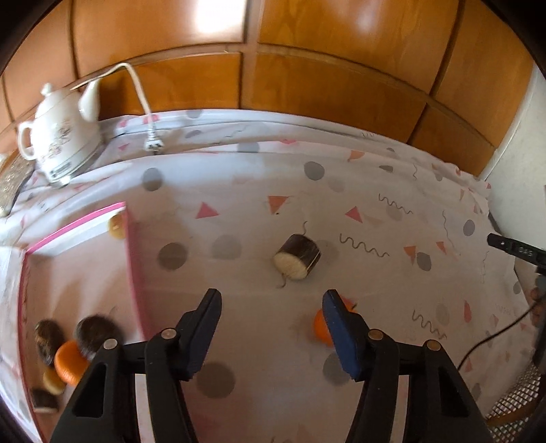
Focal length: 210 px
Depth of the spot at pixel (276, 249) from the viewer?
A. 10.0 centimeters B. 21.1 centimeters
B. 21.1 centimeters
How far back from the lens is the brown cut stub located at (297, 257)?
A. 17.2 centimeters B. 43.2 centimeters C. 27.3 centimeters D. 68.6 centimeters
A. 17.2 centimeters
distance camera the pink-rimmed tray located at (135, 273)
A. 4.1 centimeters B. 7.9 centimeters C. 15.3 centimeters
C. 15.3 centimeters
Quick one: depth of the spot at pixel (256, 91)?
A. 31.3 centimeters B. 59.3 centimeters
A. 31.3 centimeters
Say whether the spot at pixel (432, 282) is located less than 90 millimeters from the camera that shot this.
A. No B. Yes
A. No
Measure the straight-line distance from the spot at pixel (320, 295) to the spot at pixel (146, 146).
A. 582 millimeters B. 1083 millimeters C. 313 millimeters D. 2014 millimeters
C. 313 millimeters
